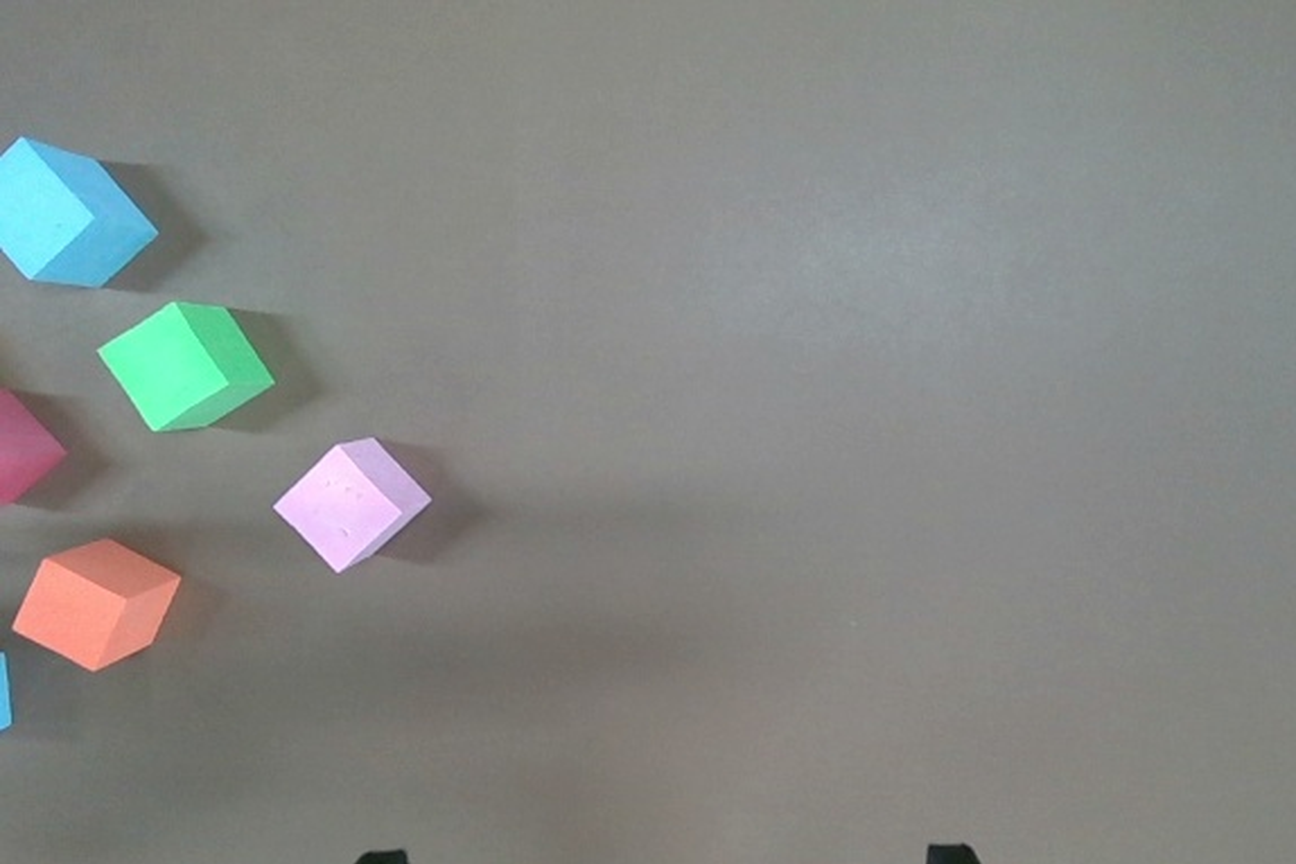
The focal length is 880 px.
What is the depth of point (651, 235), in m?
0.586
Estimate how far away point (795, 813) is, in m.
0.672
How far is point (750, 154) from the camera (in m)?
0.575
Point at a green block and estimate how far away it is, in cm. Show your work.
Location: (188, 366)
Edges: (132, 401), (240, 331)
Size in the image = √((240 - 132)² + (401 - 331)²) = 129 px
Physical size ≈ 8.0 cm
Distance = focal length · physical size / size in the image = 880 · 8.0 / 129 = 54.6 cm
